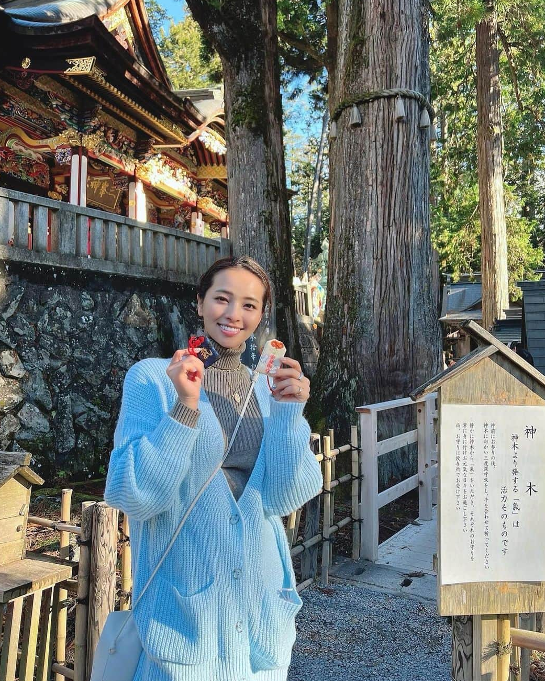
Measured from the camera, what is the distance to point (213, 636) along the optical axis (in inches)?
45.8

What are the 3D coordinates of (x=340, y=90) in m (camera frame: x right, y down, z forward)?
(0.74, -2.71, 5.81)

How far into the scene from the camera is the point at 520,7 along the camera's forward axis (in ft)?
32.5

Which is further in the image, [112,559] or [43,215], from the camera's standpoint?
[43,215]

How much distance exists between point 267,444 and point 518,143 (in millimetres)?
13484

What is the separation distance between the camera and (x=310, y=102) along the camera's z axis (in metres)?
12.7

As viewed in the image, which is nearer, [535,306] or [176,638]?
[176,638]

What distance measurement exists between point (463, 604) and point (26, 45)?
7775 mm

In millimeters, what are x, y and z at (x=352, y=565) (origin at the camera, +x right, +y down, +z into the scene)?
(589, 1650, 3957)

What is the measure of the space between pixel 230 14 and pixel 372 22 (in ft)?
7.29

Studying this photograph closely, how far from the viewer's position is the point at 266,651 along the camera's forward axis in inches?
48.1

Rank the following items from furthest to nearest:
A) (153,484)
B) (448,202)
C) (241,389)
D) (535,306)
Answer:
(448,202), (535,306), (241,389), (153,484)

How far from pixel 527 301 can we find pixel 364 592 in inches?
256

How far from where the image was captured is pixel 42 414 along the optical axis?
5739 millimetres

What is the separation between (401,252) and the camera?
5389 mm

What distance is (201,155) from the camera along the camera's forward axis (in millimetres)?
12134

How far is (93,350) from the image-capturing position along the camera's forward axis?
6.55 m

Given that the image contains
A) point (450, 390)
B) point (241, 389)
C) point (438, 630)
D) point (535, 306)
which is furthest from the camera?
point (535, 306)

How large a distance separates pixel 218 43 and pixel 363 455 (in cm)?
562

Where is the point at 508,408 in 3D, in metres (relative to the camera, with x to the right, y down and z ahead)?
(0.78, 0.22, 1.79)

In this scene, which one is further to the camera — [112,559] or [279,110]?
[279,110]

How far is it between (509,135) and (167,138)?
7793 millimetres

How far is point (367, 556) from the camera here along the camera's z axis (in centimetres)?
405
